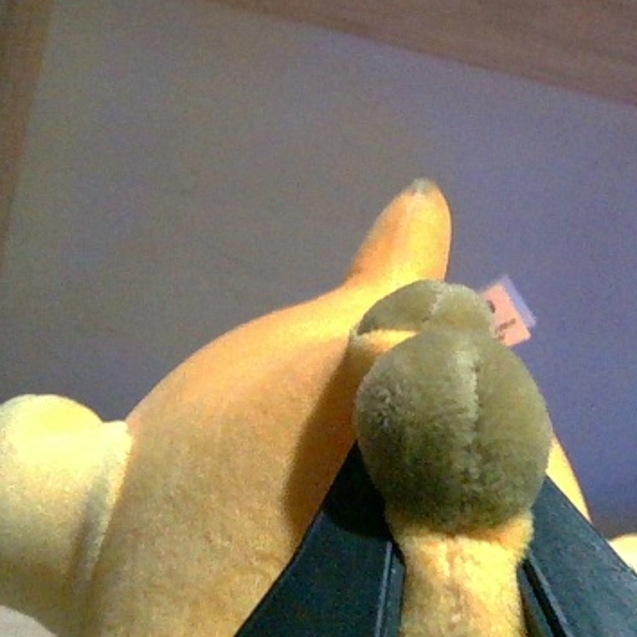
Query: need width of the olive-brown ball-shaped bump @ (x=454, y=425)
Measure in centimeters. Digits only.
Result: 2.0
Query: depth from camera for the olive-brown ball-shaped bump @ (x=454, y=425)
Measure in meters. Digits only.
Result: 0.071
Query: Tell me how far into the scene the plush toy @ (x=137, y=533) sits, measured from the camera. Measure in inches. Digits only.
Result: 4.9
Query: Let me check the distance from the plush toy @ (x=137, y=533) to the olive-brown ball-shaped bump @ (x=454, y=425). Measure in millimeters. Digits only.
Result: 80
